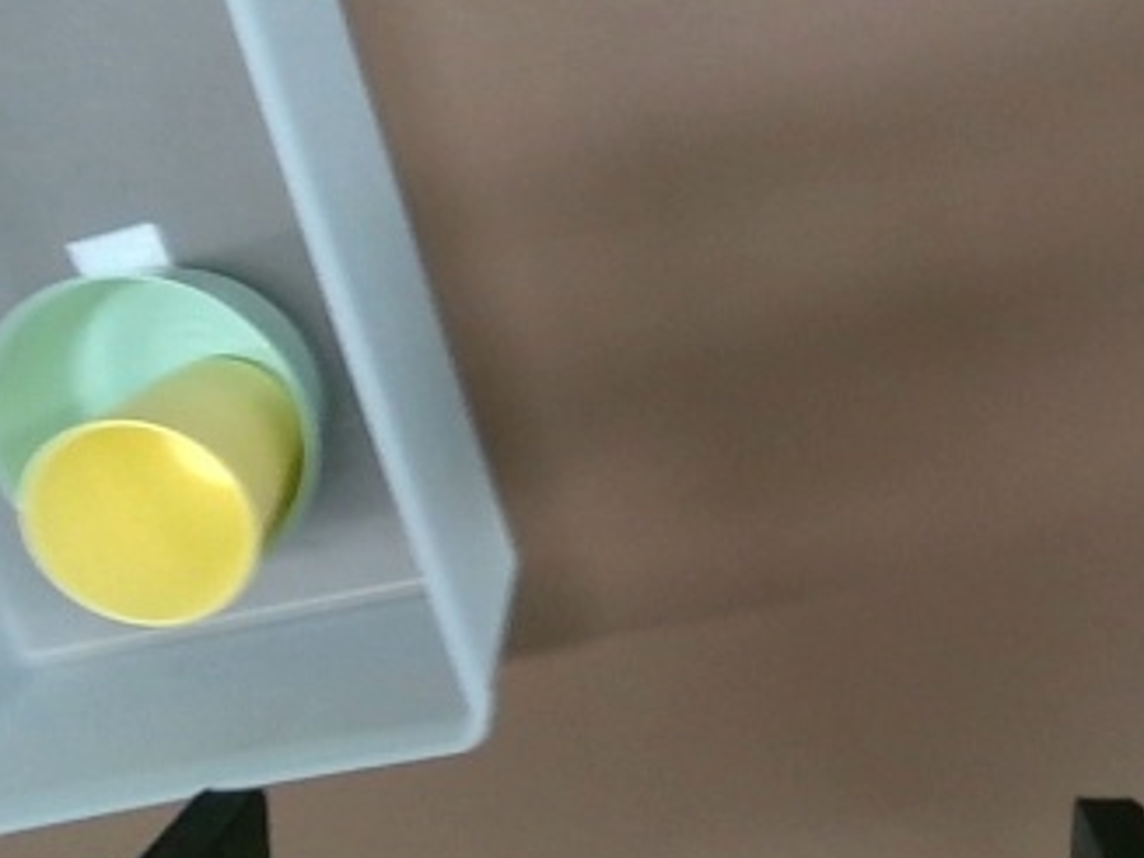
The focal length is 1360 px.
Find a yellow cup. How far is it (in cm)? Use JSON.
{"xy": [148, 502], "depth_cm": 44.7}
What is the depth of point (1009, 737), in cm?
56.8
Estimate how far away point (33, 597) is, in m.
0.557
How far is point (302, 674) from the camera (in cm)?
52.0
